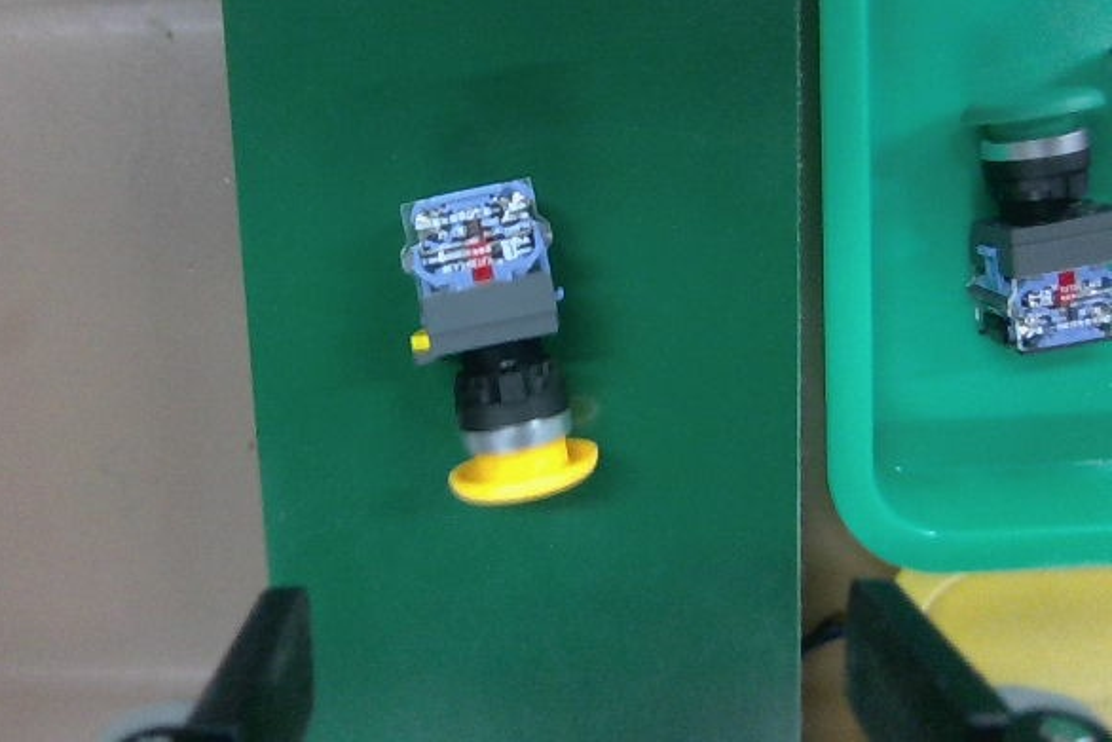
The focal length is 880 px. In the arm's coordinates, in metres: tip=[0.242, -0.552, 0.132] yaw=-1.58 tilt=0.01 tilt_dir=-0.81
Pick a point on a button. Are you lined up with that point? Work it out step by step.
Button: pixel (490, 353)
Spot straight below the gripper: (553, 489)
Offset right in the picture ≈ -0.015 m
Offset up in the picture ≈ 0.039 m
Picture right, in the arm's axes = (cos(yaw), sin(yaw)) = (cos(-1.58), sin(-1.58)) = (-0.009, -1.000)
Picture up, in the arm's axes = (-sin(yaw), cos(yaw)) = (1.000, -0.009)
Move = offset right × picture right + offset up × picture up = -0.015 × (-0.009, -1.000) + 0.039 × (1.000, -0.009) = (0.039, 0.015) m
Goal = tip + move = (0.242, -0.552) + (0.039, 0.015) = (0.281, -0.537) m
Length of the move = √(0.039² + 0.015²) = 0.042 m
Lined up (within 0.02 m)? 0.042 ≥ 0.02, so no
